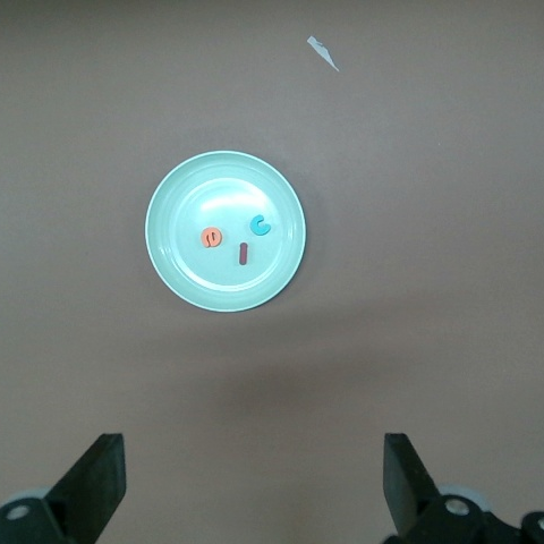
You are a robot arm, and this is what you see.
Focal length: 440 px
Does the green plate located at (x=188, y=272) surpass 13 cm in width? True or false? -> True
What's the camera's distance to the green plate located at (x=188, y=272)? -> 563 mm
